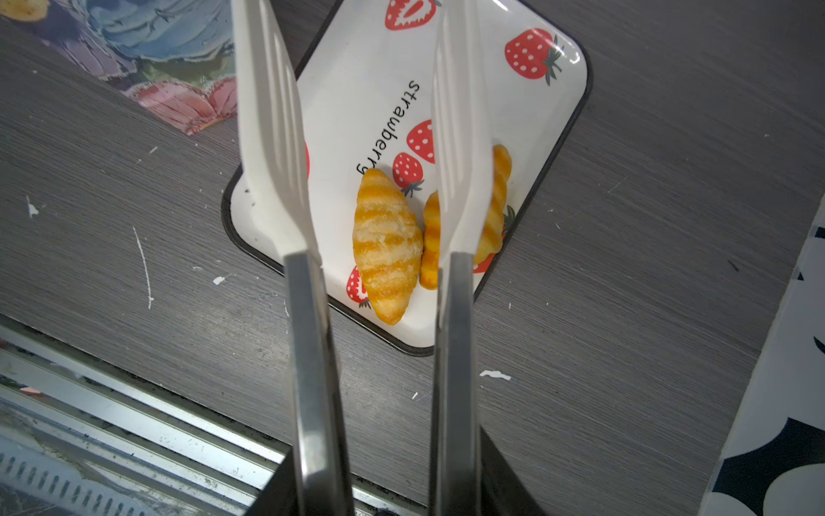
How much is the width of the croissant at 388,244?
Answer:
64mm.
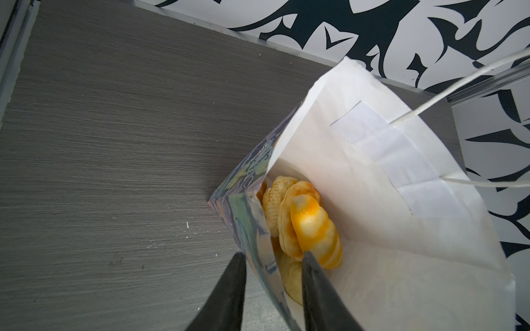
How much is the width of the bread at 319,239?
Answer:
45mm.
